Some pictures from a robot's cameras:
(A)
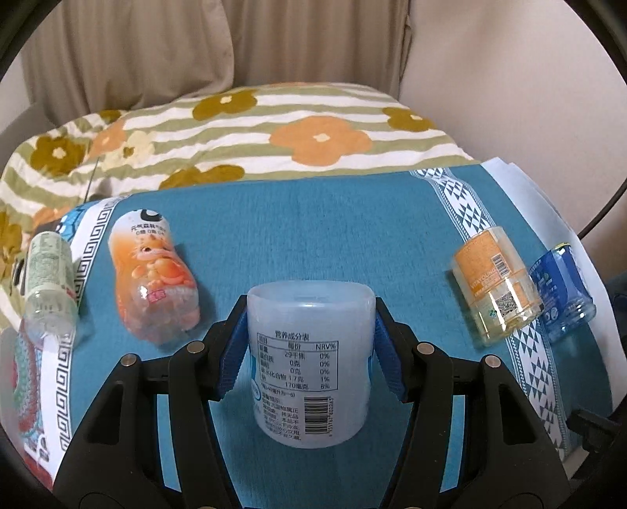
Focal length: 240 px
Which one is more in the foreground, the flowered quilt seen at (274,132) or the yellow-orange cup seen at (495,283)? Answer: The yellow-orange cup.
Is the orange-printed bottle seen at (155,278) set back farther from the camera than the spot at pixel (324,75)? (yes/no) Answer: No.
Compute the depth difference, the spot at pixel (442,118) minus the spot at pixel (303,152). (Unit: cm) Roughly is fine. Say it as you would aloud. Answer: Twenty-eight centimetres.
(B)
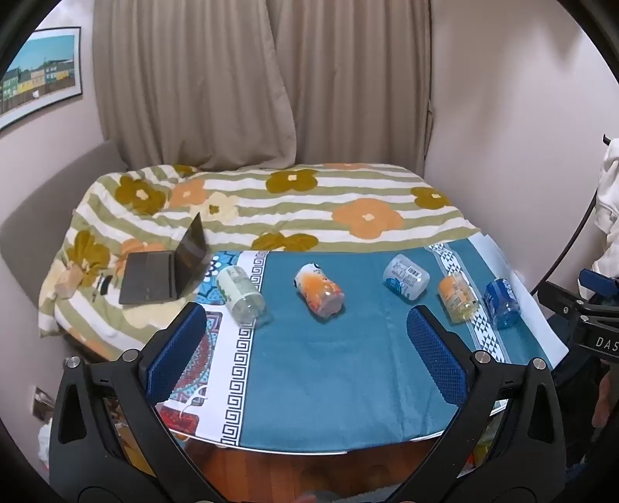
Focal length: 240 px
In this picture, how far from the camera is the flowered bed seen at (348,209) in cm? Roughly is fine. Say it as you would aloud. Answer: One hundred one centimetres.
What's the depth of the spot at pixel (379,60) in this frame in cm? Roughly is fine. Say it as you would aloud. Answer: One hundred thirteen centimetres.
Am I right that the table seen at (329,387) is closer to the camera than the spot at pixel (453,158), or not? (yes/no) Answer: Yes.
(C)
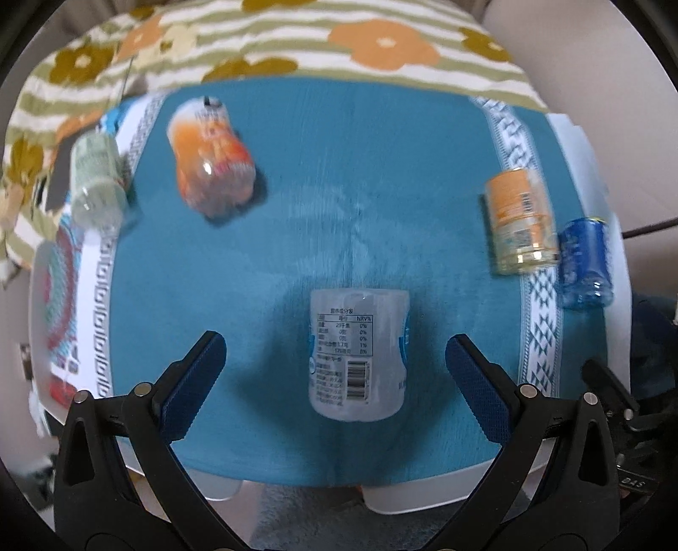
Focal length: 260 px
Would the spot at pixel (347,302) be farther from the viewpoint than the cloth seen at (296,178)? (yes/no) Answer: No.
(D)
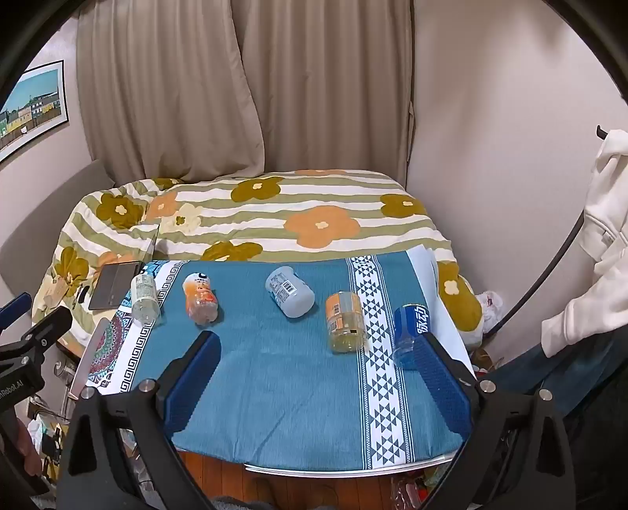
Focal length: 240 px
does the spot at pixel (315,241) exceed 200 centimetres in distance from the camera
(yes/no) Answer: No.
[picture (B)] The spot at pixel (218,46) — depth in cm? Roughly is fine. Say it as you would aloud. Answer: Ninety-seven centimetres.
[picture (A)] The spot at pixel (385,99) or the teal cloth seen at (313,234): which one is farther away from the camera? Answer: The spot at pixel (385,99).
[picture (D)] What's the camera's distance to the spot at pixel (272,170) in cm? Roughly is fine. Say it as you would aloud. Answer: One hundred forty-seven centimetres.
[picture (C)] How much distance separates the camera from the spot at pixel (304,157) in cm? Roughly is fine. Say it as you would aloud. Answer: Twenty-one centimetres.
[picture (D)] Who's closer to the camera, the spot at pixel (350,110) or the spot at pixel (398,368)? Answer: The spot at pixel (398,368).
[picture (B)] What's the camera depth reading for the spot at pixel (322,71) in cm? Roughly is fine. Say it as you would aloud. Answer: One hundred seventeen centimetres.
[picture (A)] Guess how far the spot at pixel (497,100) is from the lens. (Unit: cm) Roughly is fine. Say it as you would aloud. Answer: Fifty-seven centimetres.
